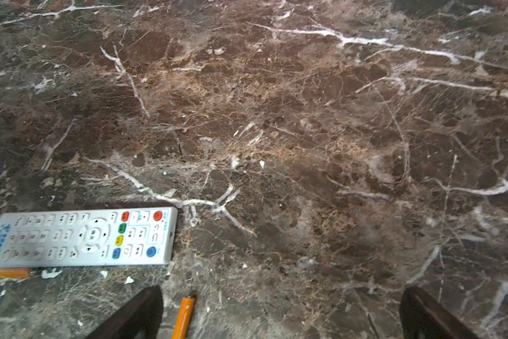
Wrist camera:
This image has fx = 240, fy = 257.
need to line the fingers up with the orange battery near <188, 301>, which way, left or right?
Left.
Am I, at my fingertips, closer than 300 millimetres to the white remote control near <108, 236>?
Yes.
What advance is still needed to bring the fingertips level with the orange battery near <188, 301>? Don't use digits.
Seventy-four millimetres.
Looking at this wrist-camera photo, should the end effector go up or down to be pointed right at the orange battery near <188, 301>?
Down.
